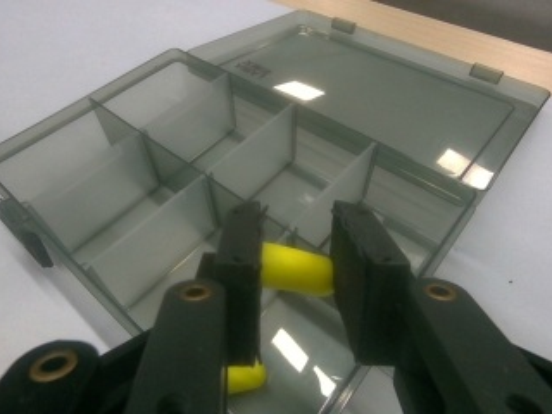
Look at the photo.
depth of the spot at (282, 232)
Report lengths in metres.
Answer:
Around 0.147 metres
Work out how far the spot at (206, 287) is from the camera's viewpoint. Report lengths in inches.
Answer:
Around 2.7 inches
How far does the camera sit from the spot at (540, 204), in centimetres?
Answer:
Around 20.6 centimetres
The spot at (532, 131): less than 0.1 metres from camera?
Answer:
No
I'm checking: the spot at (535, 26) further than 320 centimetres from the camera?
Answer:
No
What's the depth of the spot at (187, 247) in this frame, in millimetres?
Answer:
Around 184 millimetres
